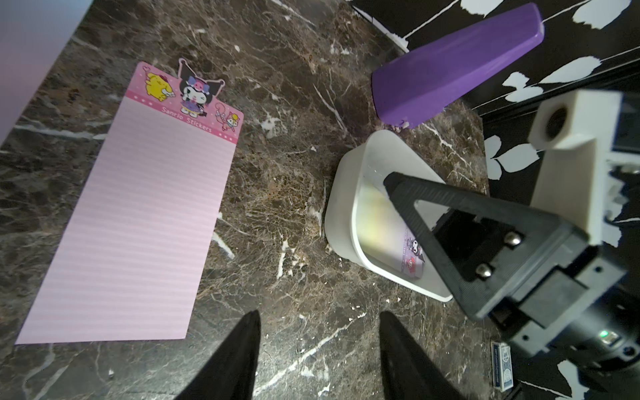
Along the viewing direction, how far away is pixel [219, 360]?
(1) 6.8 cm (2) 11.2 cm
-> 1
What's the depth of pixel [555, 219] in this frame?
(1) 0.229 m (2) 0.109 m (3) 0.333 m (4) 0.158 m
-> 2
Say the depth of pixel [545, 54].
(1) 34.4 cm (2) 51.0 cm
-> 2
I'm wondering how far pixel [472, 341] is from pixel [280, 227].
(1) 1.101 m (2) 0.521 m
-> 2
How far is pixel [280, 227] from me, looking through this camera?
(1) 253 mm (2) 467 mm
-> 1
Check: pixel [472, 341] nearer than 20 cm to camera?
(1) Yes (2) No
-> 2
